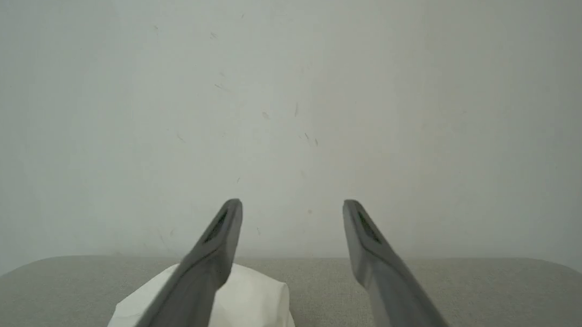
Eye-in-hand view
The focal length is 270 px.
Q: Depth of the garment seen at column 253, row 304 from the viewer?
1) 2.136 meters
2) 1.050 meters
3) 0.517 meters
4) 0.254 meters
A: 4
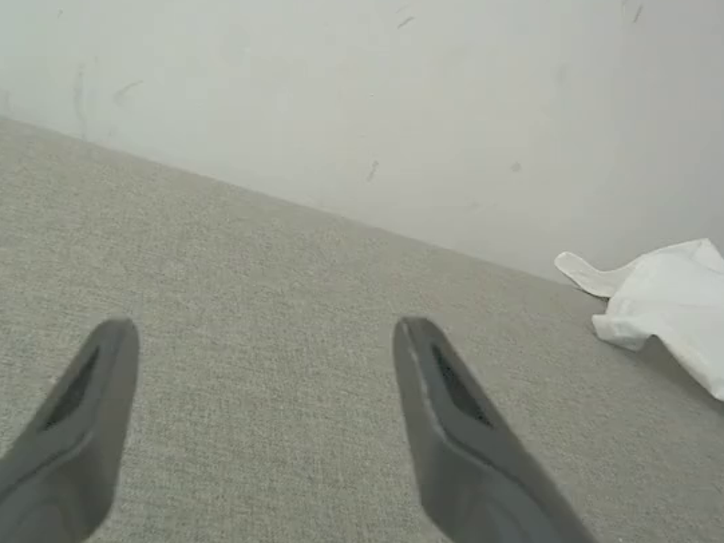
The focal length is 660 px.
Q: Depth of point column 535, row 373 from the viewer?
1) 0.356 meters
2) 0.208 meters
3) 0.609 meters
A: 1
